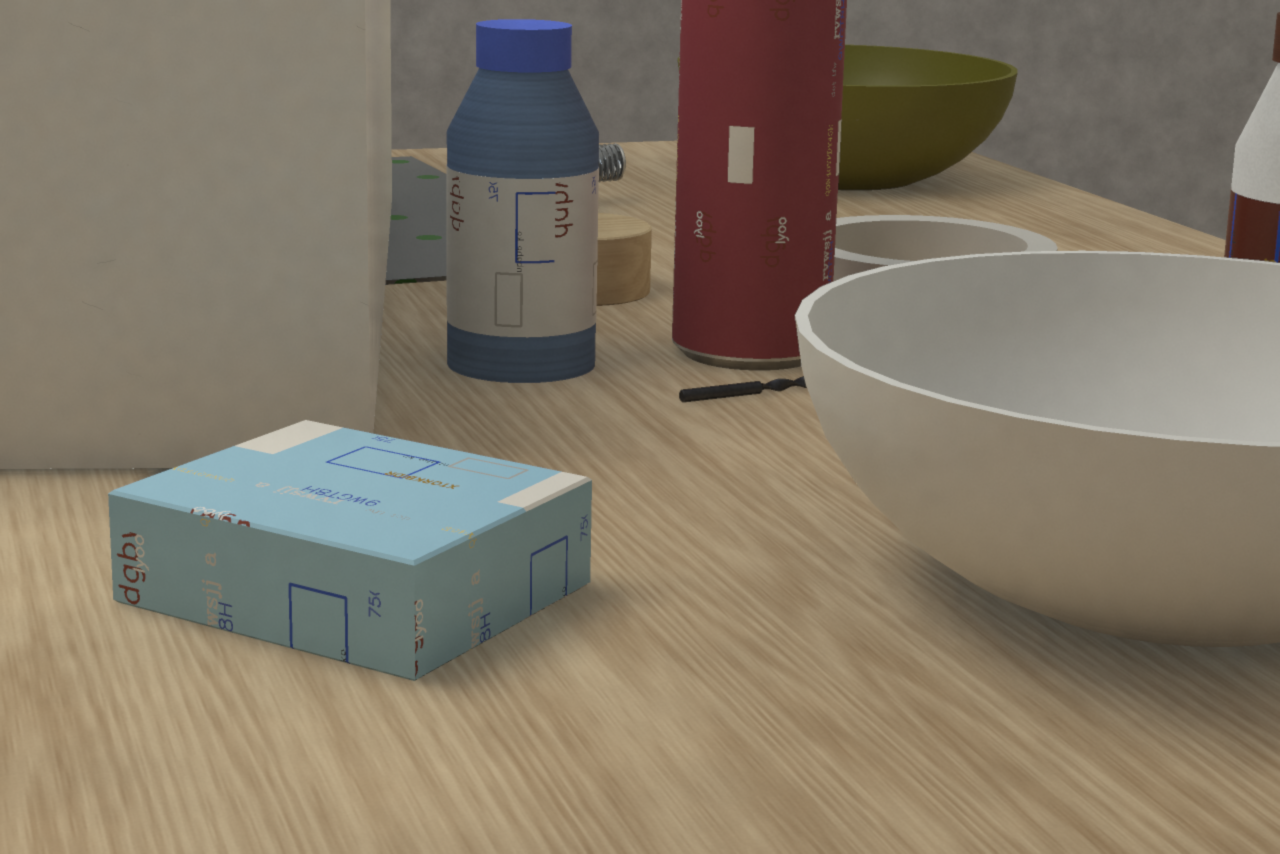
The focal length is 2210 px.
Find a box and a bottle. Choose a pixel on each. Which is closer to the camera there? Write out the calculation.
Box: pixel (352, 545), depth ≈ 46.7 cm
Bottle: pixel (522, 211), depth ≈ 68.2 cm
Depths: 46.7 < 68.2
Closer to the camera: box
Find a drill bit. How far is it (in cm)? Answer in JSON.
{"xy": [737, 389], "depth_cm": 68.6}
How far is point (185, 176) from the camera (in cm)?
57.7
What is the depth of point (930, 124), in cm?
99.8
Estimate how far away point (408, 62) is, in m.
3.78
